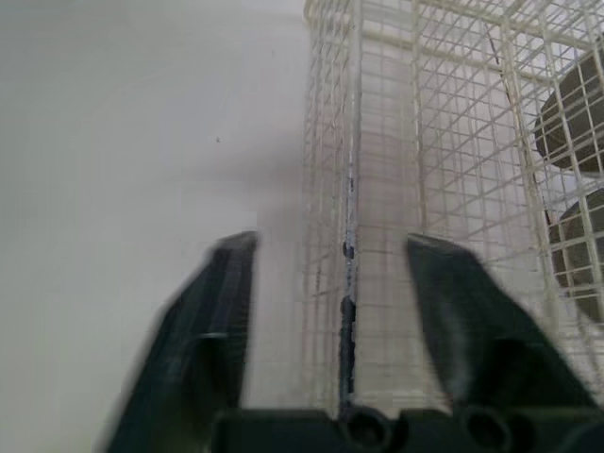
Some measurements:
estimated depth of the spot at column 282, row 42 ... 21.0 centimetres.
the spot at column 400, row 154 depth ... 20.7 centimetres.
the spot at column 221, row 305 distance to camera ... 6.9 centimetres.
